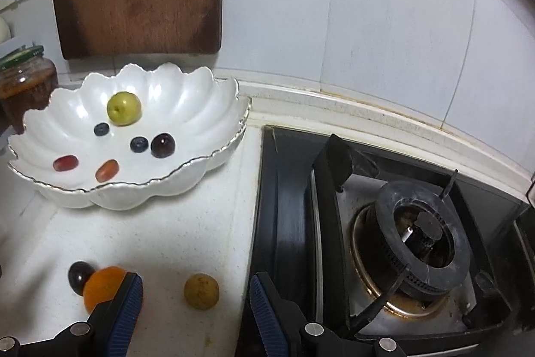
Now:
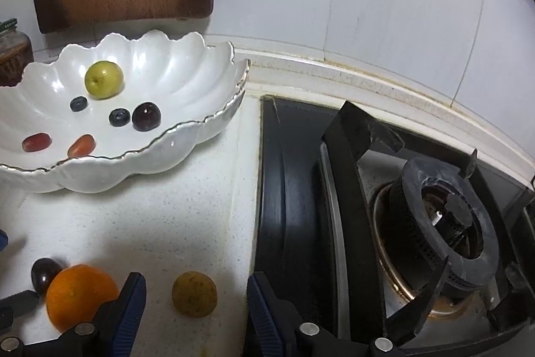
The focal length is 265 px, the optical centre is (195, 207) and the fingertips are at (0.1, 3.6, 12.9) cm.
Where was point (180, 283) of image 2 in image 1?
[191, 282]
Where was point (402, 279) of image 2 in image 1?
[375, 284]
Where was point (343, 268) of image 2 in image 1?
[320, 276]
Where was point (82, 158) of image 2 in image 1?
[117, 183]
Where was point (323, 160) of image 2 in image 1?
[312, 185]
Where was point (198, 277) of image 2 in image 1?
[204, 278]
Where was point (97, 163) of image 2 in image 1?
[129, 188]
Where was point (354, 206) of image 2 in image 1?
[331, 224]
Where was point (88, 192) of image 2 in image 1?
[115, 209]
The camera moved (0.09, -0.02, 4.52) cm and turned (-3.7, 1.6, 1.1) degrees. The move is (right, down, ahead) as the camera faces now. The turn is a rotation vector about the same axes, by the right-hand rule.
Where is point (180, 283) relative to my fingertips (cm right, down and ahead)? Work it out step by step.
Same point in image 1: (191, 282)
Lens distortion: small
With the camera's turn undone = (191, 282) rotated by (3.7, -1.6, -1.1) degrees = (185, 264)
Parallax in y = 264 - 283 = -19 px
Pixels from centre = 264 - 207 = 57 px
Depth = (focal length × move down - pixels from centre × move ahead) / parallax = (265 × (-0.02) - 57 × 4.52) / (-19) = (-5.3 - 257.64) / (-19) = -262.94 / (-19) = 13.8 cm
Right of the camera = (x - centre x) × depth / focal length = (180 - 195) × 13.8 / 265 = -0.8 cm
Down from the camera = (y - centre y) × depth / focal length = (283 - 207) × 13.8 / 265 = 4.0 cm
Offset = (right, down, depth) - fingertips = (-0.8, 4.0, 13.8) - (0.1, 3.6, 12.9) = (-0.9, 0.4, 0.9) cm
Between the fingers? maybe
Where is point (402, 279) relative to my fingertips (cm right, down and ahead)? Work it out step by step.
Same point in image 1: (375, 284)
Lens distortion: too large to triangulate
Depth ≈ 13.6 cm
Right of the camera ≈ 14.3 cm
Down from the camera ≈ 5.0 cm
Offset = (right, down, depth) - fingertips = (14.3, 5.0, 13.6) - (0.1, 3.6, 12.9) = (14.2, 1.4, 0.7) cm
Between the fingers? no
